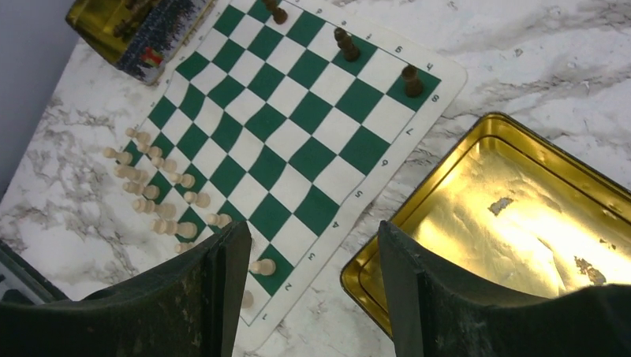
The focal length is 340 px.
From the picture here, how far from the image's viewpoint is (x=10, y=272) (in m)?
0.50

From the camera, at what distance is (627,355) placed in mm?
29

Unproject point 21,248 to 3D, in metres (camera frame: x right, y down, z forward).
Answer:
(-0.430, 0.103, 0.506)

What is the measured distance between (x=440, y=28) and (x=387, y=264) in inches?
11.04

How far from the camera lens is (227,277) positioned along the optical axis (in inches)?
4.53

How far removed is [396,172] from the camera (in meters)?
0.31

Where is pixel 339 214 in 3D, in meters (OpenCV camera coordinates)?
(0.023, 0.034, 0.318)

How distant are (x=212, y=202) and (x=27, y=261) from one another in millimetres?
333

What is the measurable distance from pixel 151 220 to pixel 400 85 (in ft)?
1.05

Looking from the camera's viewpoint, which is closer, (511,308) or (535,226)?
(511,308)

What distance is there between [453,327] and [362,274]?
8.67 inches

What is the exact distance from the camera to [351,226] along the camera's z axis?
1.017 ft

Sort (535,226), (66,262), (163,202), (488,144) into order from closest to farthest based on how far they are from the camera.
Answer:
(535,226) < (488,144) < (163,202) < (66,262)

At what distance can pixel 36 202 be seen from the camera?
1.702 feet

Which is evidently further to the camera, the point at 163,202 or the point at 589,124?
the point at 163,202

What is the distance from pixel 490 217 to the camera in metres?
0.27

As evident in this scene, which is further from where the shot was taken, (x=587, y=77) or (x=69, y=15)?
(x=69, y=15)

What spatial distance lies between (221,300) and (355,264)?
0.531 feet

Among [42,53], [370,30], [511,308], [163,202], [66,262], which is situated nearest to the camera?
[511,308]

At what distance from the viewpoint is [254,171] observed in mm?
368

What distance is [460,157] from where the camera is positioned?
277mm

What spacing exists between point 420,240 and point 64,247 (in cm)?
47.1

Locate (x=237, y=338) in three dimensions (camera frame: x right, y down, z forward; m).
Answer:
(-0.075, 0.156, 0.331)
